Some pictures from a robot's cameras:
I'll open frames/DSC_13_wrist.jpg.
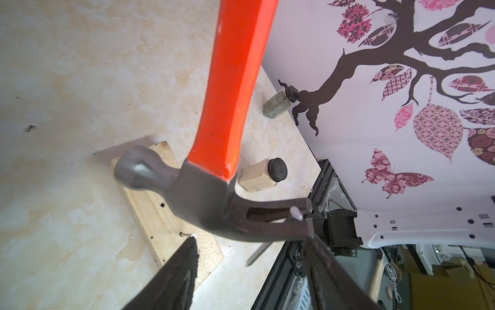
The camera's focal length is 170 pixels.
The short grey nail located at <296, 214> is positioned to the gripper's right.
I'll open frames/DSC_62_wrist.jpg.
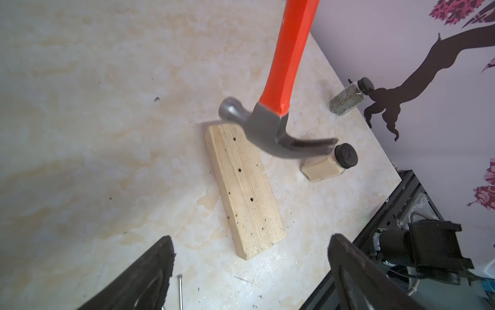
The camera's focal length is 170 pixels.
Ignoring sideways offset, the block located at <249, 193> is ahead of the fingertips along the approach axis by 157 mm.
